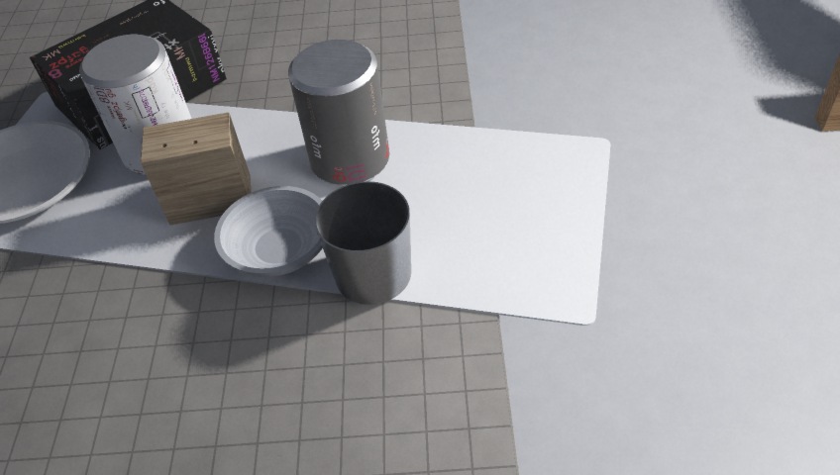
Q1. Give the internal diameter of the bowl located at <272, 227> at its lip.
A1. About 8.6 cm

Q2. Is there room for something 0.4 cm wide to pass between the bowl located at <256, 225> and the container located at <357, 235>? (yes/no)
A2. Yes

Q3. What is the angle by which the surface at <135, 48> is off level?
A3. About 0°

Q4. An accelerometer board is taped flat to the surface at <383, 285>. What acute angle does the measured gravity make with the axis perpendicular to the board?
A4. About 86°

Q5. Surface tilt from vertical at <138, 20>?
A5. About 90°

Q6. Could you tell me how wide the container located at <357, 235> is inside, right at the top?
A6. About 6.9 cm

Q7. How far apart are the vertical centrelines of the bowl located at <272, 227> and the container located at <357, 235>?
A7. About 8.8 cm

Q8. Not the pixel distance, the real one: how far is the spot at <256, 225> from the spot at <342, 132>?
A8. About 11.0 cm

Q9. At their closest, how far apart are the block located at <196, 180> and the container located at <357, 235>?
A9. About 10.0 cm

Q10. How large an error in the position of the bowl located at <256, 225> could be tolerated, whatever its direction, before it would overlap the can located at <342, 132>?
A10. About 3.2 cm

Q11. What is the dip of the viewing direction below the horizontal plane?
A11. About 49°

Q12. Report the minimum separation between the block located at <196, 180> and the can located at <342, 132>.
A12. About 5.6 cm

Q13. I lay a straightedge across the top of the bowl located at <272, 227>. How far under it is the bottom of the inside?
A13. About 2.3 cm

